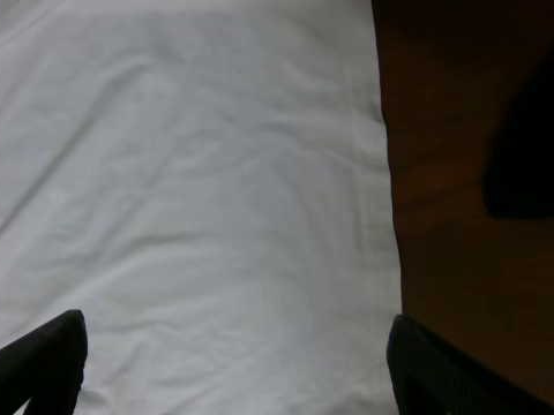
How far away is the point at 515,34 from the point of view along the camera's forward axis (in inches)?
8.92

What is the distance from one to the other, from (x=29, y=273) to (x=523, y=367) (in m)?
0.363

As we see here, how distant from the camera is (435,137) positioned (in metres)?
0.240

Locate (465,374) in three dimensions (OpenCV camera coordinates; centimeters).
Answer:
(3.3, 2.9, 6.9)

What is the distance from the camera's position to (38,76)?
25.1 centimetres

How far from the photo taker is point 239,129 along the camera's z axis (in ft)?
0.812

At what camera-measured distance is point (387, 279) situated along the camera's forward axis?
0.259 metres

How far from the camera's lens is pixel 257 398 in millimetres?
283

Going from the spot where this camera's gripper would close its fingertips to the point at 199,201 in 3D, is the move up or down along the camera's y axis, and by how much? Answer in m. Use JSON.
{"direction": "up", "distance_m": 0.039}

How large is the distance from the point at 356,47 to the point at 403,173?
83 millimetres

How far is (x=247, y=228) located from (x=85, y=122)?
138 millimetres

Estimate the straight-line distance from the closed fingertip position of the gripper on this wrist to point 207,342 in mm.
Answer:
200

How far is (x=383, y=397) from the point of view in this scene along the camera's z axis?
275mm

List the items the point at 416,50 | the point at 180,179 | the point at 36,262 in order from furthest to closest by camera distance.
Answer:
the point at 36,262 > the point at 180,179 > the point at 416,50

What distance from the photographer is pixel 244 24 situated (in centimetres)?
23.5

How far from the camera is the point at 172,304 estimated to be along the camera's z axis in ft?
0.900

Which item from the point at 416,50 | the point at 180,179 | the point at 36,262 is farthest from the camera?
the point at 36,262

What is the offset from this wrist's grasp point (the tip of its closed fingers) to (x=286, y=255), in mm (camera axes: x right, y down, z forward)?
(16, -1, 166)

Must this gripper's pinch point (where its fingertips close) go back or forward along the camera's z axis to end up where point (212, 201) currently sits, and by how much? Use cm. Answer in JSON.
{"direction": "forward", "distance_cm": 16.3}

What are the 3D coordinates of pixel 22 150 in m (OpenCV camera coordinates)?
(-0.191, -0.043, 0.262)

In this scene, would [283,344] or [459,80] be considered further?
[283,344]

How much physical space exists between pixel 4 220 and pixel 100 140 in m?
0.109

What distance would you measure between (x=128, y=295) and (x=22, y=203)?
11.0 cm

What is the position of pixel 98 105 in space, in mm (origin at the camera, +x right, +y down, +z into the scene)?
(-126, -72, 251)

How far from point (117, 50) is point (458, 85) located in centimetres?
21.9

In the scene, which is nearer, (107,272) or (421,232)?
(421,232)
